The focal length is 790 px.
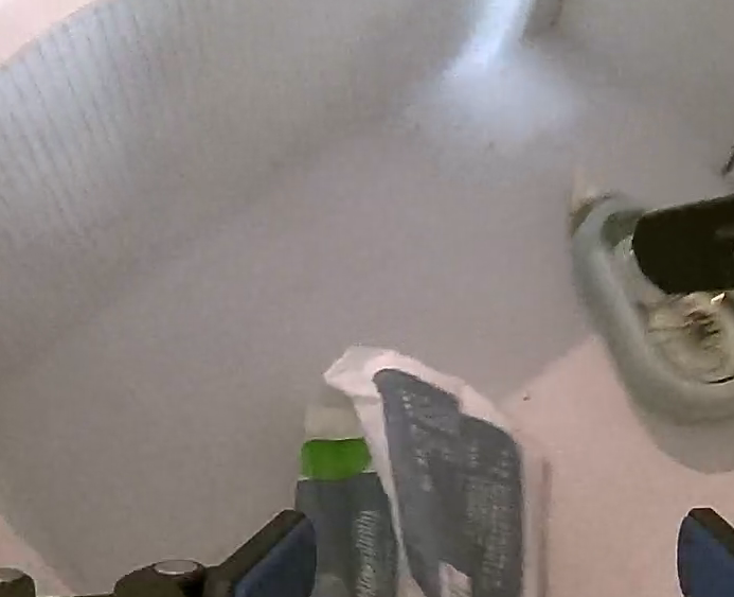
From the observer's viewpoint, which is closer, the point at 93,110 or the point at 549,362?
the point at 93,110

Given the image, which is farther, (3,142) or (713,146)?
(713,146)

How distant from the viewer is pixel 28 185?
19.5cm

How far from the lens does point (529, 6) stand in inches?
11.51

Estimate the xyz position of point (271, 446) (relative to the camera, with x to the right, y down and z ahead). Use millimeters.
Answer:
(-29, 43, 229)

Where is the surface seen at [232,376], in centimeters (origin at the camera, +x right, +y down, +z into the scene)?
(-4.1, 2.3, 24.0)

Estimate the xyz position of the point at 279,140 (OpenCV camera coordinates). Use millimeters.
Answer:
(-29, -51, 256)

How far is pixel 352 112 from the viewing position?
0.27 m

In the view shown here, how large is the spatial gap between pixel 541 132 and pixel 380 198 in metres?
0.07

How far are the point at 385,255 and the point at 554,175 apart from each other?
6.9cm

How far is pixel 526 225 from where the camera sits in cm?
26.5

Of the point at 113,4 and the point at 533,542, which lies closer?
the point at 113,4

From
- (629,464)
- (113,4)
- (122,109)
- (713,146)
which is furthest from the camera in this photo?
(713,146)

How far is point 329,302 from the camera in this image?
0.823 feet

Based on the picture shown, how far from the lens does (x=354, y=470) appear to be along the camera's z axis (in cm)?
17.7

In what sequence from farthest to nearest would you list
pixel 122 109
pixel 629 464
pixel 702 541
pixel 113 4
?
1. pixel 629 464
2. pixel 122 109
3. pixel 113 4
4. pixel 702 541

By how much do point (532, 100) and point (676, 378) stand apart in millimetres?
125

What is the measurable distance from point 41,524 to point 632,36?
0.863 feet

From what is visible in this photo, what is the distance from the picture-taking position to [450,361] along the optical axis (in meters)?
0.24

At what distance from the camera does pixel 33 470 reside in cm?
22.6

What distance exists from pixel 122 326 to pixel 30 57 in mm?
101

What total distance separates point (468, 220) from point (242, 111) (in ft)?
0.28

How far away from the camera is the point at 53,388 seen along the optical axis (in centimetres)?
23.8
